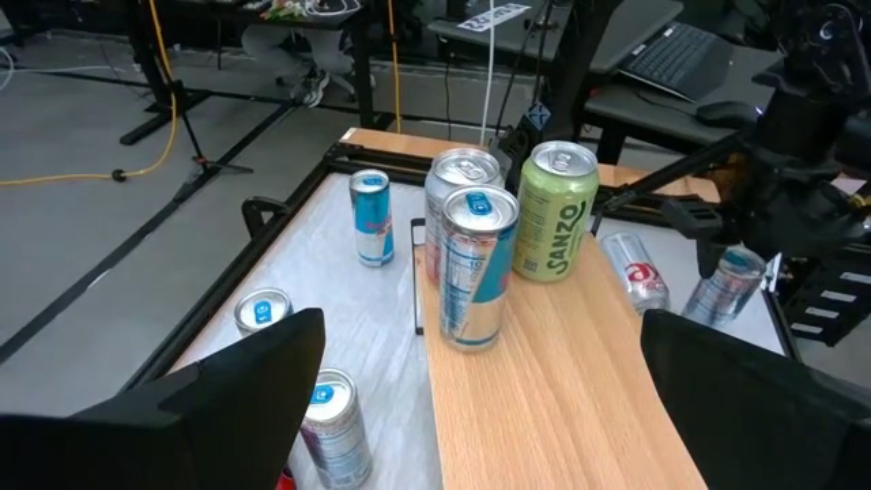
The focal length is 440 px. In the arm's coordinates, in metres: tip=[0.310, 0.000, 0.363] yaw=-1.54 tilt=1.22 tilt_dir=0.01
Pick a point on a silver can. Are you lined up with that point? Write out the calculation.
Silver can: at (264, 306)
Where the gripper would land, going straight down: below the image
Offset right in the image ≈ -0.167 m
Offset up in the image ≈ 0.213 m
Image right, in the arm's axes = (cos(yaw), sin(yaw)) = (cos(-1.54), sin(-1.54)) = (0.031, -1.000)
Image up, in the arm's axes = (-sin(yaw), cos(yaw)) = (1.000, 0.031)
Move = offset right · image right + offset up · image up = -0.167 · (0.031, -1.000) + 0.213 · (1.000, 0.031) = (0.208, 0.174) m
Goal = tip + move = (0.310, 0.000) + (0.208, 0.174) = (0.518, 0.174) m
Length of the move = √(0.208² + 0.174²) = 0.271 m
Lined up (within 0.02 m)? 0.271 ≥ 0.02, so no
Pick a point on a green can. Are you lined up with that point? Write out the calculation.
Green can: at (561, 169)
Where the gripper would land, going straight down: below the image
Offset right in the image ≈ 0.094 m
Offset up in the image ≈ 0.245 m
Image right, in the arm's axes = (cos(yaw), sin(yaw)) = (cos(-1.54), sin(-1.54)) = (0.031, -1.000)
Image up, in the arm's axes = (-sin(yaw), cos(yaw)) = (1.000, 0.031)
Move = offset right · image right + offset up · image up = 0.094 · (0.031, -1.000) + 0.245 · (1.000, 0.031) = (0.248, -0.086) m
Goal = tip + move = (0.310, 0.000) + (0.248, -0.086) = (0.558, -0.086) m
Length of the move = √(0.248² + (-0.086)²) = 0.262 m
Lined up (within 0.02 m)? 0.262 ≥ 0.02, so no
